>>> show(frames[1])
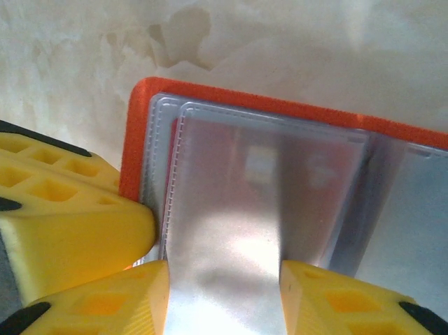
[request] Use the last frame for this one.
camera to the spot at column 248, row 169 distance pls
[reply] 83 millimetres
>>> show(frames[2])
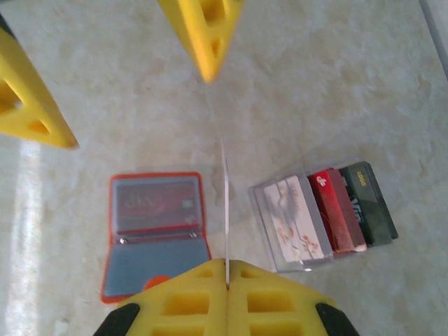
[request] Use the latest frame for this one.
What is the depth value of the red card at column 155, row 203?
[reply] 302 millimetres
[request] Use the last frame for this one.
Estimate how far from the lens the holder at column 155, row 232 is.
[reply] 291 millimetres
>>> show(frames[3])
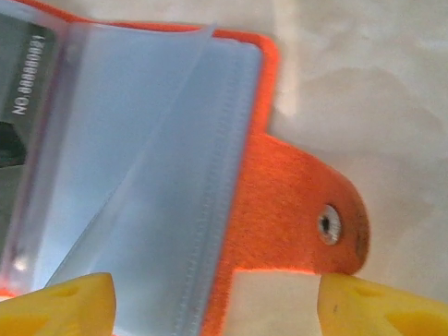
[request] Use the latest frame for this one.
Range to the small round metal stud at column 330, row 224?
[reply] 105 millimetres
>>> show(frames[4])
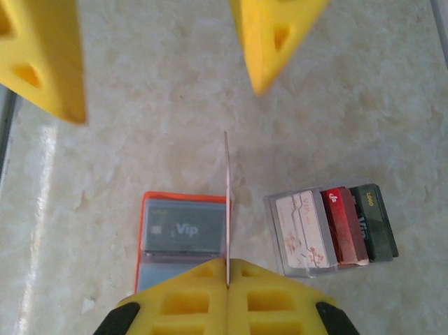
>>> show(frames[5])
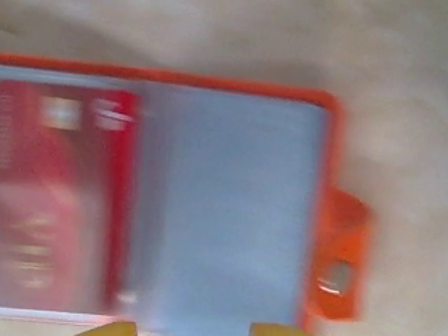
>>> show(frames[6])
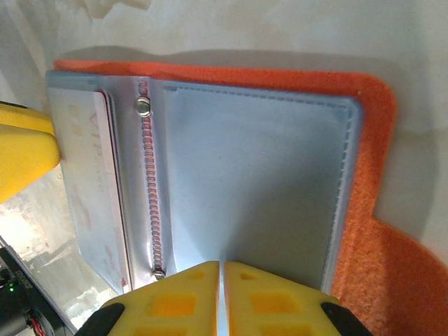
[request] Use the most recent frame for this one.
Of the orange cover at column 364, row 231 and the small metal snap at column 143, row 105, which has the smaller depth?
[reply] the orange cover
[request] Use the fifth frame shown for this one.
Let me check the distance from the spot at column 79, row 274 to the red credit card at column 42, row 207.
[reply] 29 millimetres
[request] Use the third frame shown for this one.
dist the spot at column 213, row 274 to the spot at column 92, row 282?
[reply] 38 millimetres
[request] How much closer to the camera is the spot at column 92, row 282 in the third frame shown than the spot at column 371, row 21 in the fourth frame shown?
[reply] 428 millimetres
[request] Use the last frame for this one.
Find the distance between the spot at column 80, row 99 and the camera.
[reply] 100 millimetres
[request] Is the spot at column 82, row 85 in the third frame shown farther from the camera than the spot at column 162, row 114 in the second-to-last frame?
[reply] no
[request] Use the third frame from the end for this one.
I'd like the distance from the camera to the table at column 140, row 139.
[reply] 350 millimetres
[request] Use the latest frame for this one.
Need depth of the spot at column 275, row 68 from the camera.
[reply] 65 millimetres
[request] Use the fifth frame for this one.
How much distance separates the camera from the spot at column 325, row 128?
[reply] 186 millimetres
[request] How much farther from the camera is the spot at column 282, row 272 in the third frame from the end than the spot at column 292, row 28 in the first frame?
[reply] 248 millimetres
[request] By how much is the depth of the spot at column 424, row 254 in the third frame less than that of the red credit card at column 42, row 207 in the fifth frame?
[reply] 100 millimetres
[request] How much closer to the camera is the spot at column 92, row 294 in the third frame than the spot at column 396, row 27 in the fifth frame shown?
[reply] 103 millimetres
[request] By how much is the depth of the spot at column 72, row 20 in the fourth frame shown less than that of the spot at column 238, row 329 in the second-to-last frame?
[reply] 101 millimetres
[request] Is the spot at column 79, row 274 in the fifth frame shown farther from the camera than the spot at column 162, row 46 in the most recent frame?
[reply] yes
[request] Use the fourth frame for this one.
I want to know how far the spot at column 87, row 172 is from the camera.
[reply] 325 millimetres
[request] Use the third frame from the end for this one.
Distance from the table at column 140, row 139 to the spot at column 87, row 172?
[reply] 73 millimetres
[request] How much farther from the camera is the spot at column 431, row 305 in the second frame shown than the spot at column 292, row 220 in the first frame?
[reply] 266 millimetres
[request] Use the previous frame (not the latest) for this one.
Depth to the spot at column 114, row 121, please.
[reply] 196 millimetres
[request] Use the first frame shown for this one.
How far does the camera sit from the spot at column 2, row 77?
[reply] 254 millimetres
